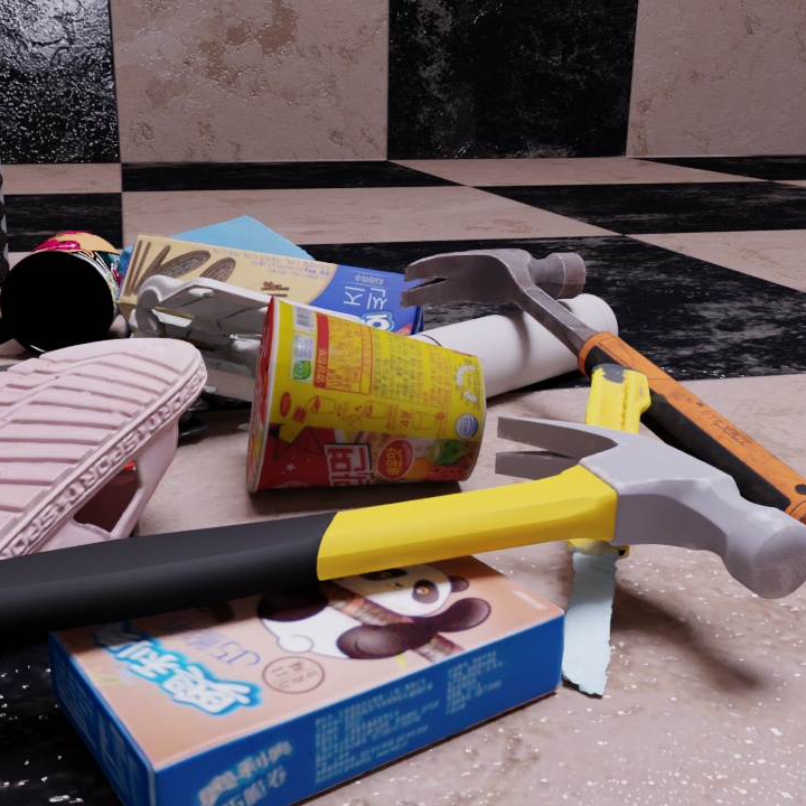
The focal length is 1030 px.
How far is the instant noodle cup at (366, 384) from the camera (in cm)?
52.5
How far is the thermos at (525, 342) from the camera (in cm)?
68.5
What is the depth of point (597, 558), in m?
0.430
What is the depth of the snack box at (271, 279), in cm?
71.7
